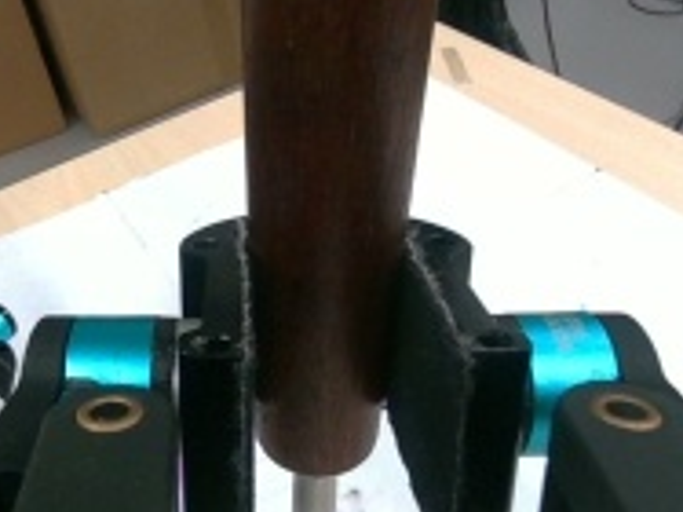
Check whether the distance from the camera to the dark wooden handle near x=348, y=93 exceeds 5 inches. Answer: no
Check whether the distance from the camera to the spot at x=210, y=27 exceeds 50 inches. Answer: yes
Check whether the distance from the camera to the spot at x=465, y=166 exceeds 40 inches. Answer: no
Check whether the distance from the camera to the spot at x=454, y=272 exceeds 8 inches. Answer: no
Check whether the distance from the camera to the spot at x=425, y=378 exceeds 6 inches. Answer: no
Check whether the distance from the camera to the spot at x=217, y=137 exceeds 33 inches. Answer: no
